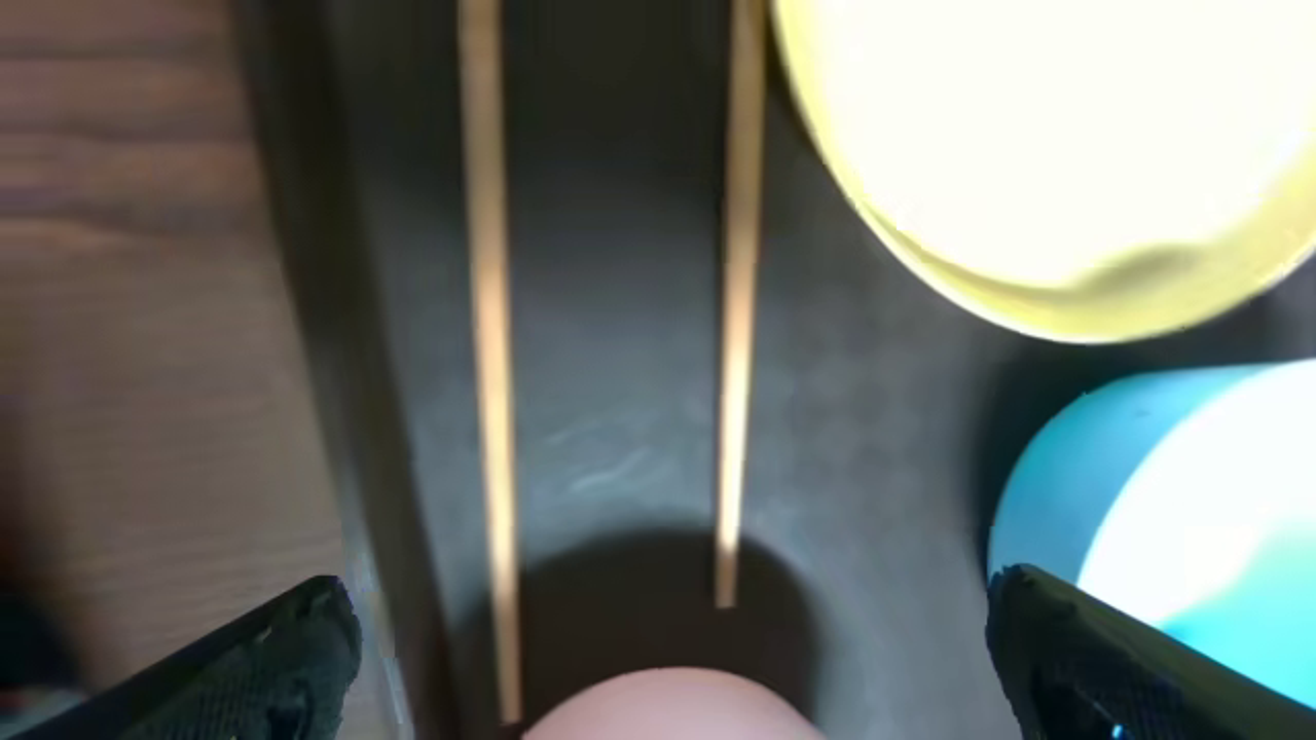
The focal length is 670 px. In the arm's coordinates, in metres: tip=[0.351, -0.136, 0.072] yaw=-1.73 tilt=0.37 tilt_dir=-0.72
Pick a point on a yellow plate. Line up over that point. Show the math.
Yellow plate: pixel (1136, 288)
Spot straight below the gripper: (598, 462)
Error right in the image ≈ 0.146 m
Error up in the image ≈ 0.045 m
Image right, in the arm's axes = (cos(yaw), sin(yaw)) = (cos(-1.73), sin(-1.73)) = (-0.159, -0.987)
Image up, in the arm's axes = (-sin(yaw), cos(yaw)) = (0.987, -0.159)
Move = error right × image right + error up × image up = 0.146 × (-0.159, -0.987) + 0.045 × (0.987, -0.159) = (0.021, -0.151) m
New position = tip + move = (0.351, -0.136) + (0.021, -0.151) = (0.372, -0.287) m
Distance to move = √(0.021² + (-0.151)²) = 0.152 m
Lined up already (within 0.02 m)? 0.152 ≥ 0.02, so no
